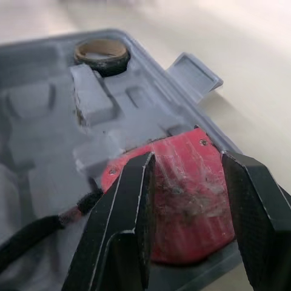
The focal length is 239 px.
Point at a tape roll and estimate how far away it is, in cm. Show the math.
Position in the image: (101, 54)
Edge pixels: (74, 57), (129, 57)
Apparent span = 129 - 74 = 55 px
True span ≈ 3.8 cm
Depth = focal length × true span / apparent span = 239 × 3.8 / 55 = 16.5 cm
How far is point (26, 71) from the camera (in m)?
0.16
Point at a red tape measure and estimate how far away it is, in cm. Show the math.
Position in the image: (185, 195)
Edge pixels: (147, 146), (211, 252)
Apparent span = √((211 - 147)² + (252 - 146)²) = 124 px
True span ≈ 5.2 cm
Depth = focal length × true span / apparent span = 239 × 5.2 / 124 = 10.0 cm
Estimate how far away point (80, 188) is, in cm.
11.3
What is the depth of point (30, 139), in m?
0.13
